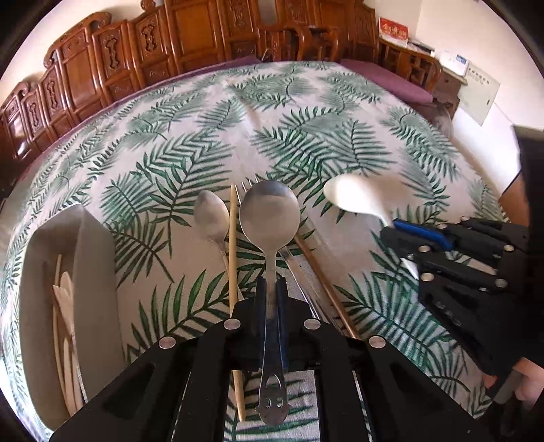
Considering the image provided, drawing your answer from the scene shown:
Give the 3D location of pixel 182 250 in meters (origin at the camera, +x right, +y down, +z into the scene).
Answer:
(-0.074, 0.016, 0.162)

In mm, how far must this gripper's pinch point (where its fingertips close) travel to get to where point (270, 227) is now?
40

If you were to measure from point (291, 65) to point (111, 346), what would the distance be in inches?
25.13

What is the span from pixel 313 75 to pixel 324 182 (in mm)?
359

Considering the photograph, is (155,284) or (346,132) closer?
(155,284)

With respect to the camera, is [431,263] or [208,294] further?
[208,294]

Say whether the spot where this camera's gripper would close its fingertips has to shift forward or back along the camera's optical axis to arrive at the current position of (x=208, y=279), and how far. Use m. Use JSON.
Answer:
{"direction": "forward", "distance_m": 0.019}

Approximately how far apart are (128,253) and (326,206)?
7.38 inches

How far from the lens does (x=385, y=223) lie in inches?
6.09

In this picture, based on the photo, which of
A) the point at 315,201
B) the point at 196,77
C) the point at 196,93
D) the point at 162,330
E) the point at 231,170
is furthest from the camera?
the point at 196,77

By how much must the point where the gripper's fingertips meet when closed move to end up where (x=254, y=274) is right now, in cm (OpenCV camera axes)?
(-1.3, -0.3, 2.1)

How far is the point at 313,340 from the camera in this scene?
7.3 cm

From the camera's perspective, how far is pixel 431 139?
0.255 m

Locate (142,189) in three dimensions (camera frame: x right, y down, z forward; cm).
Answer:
(-14.3, -4.7, 19.8)

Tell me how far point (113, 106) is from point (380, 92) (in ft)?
3.675

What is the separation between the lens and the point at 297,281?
148 mm

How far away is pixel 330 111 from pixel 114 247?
336 mm

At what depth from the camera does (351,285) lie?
14.5cm

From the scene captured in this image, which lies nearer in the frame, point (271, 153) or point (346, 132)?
point (271, 153)

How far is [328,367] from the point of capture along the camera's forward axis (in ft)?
0.184

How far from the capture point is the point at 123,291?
14.2 cm

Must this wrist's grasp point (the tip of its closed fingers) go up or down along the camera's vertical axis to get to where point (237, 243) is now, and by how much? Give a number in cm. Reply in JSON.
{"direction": "up", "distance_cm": 2.5}

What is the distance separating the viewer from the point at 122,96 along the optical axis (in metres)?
0.731

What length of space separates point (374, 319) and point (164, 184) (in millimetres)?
235

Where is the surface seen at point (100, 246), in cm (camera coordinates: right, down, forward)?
(-14.8, 1.3, 13.5)

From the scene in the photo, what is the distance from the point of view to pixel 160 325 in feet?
0.426

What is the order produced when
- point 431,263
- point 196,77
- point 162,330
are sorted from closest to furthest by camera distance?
point 431,263 < point 162,330 < point 196,77
